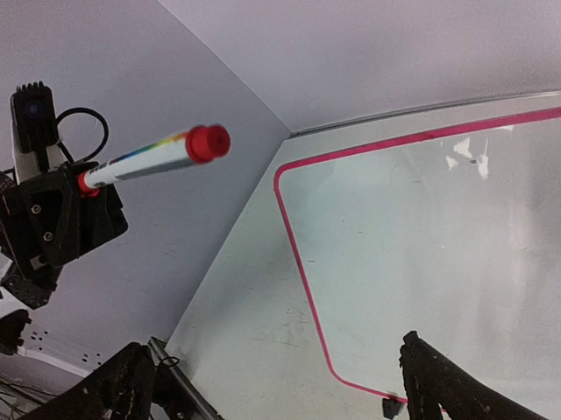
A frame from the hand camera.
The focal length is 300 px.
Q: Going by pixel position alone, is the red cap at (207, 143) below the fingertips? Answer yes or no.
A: No
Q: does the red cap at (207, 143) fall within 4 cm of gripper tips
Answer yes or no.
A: No
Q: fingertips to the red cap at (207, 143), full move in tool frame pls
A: 2.0 cm to the left, 6.9 cm up, 1.7 cm forward
